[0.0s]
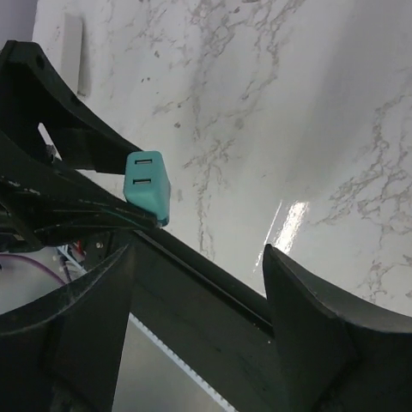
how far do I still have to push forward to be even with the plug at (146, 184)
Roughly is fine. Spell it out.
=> eight centimetres
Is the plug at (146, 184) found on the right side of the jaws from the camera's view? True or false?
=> false
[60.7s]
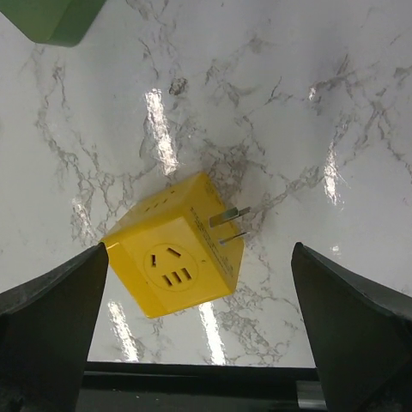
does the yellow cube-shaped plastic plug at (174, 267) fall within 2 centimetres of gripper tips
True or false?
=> false
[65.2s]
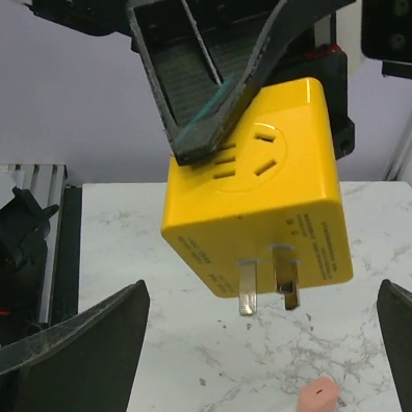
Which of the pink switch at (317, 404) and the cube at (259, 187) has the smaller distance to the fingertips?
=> the cube
